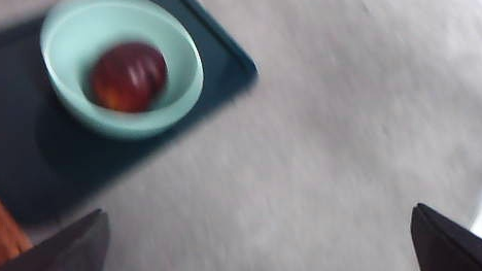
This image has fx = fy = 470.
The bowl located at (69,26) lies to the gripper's left.
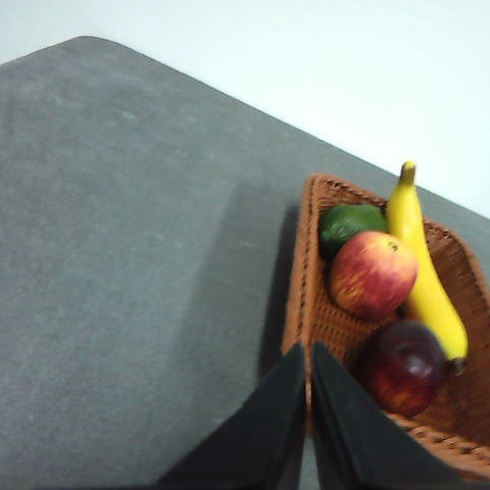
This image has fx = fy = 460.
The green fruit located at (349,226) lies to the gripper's right.
